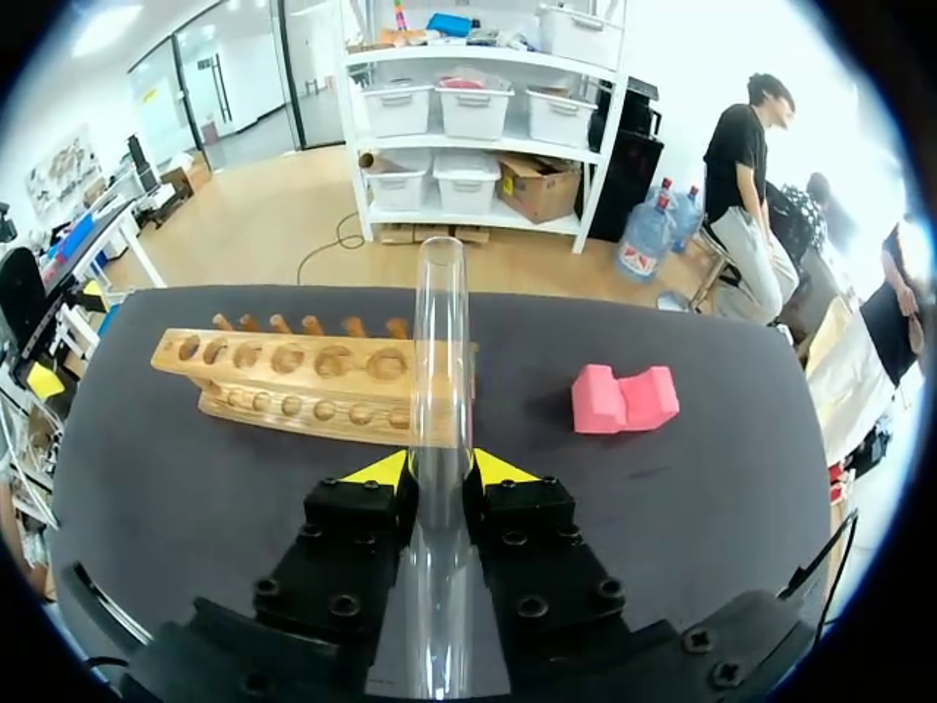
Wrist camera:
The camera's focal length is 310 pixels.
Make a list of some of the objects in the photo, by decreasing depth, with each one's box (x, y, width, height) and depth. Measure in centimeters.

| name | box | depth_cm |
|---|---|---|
| cardboard box | [378, 224, 36, 21] | 157.6 |
| cardboard box | [414, 224, 35, 19] | 156.7 |
| cardboard box | [454, 226, 36, 17] | 153.9 |
| white storage shelf | [369, 183, 212, 53] | 144.3 |
| large blue water bottle | [672, 186, 32, 67] | 133.9 |
| white plastic storage bin | [366, 149, 66, 62] | 133.4 |
| white plastic storage bin | [433, 151, 68, 64] | 126.9 |
| cardboard box | [498, 154, 83, 70] | 124.3 |
| large blue water bottle | [616, 193, 59, 90] | 122.2 |
| white storage shelf | [359, 113, 241, 51] | 110.8 |
| white plastic storage bin | [527, 89, 69, 60] | 98.8 |
| white plastic storage bin | [365, 82, 67, 56] | 98.0 |
| white plastic storage bin | [436, 86, 78, 55] | 96.6 |
| pink block | [618, 366, 61, 65] | 20.4 |
| pink block | [572, 365, 53, 69] | 19.8 |

